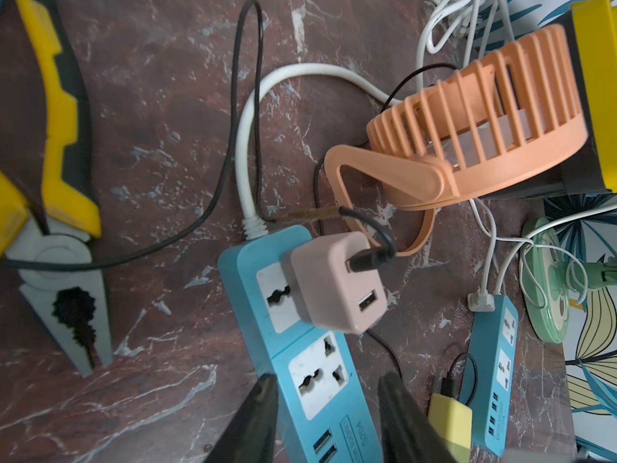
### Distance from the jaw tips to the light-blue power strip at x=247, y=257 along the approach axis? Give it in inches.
Estimated 2 inches.

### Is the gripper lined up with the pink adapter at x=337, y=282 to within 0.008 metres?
No

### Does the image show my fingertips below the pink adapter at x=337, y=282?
Yes.

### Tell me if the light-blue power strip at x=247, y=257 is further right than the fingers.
No

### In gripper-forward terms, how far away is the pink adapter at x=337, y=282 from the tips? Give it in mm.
Approximately 31 millimetres.

